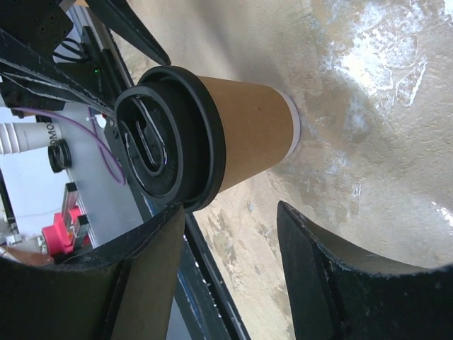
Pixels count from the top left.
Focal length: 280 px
1. How far do the arm's fingertips sit from the black lid near [167, 115]? No need to be exact.
0.06 m
